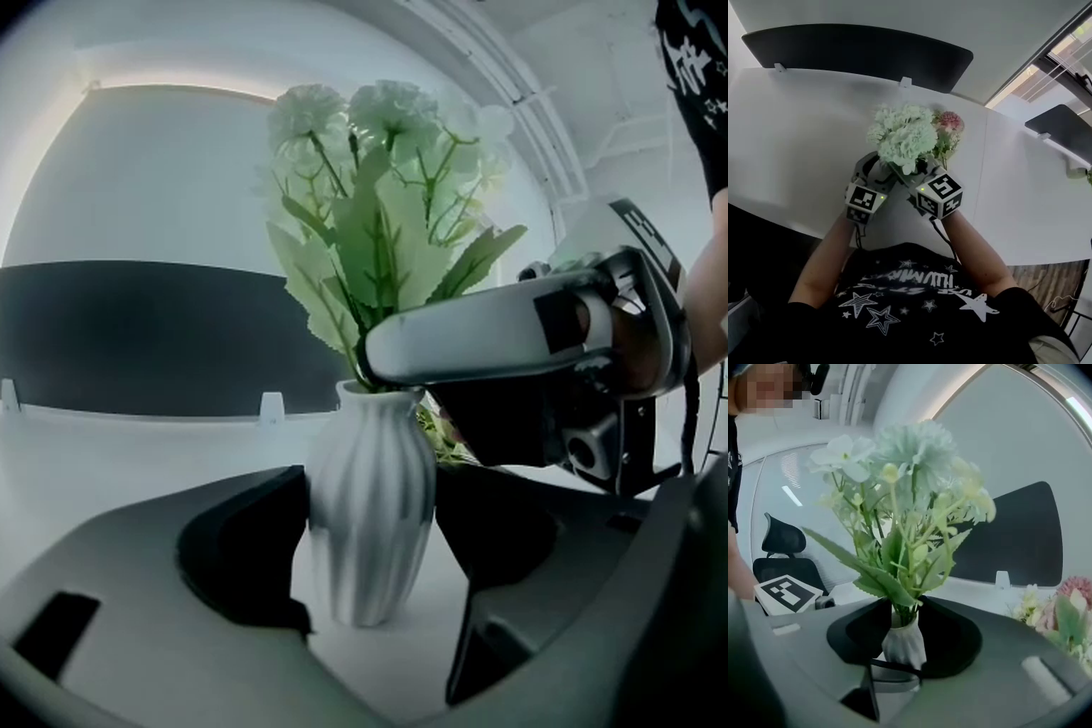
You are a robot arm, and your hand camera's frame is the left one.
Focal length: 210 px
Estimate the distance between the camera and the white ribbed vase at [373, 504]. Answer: 6.5 cm
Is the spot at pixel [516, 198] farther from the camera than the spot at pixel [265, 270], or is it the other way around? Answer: the spot at pixel [516, 198]
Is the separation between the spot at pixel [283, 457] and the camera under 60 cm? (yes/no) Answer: yes
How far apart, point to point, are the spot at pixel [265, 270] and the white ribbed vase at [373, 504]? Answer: 53.9 cm
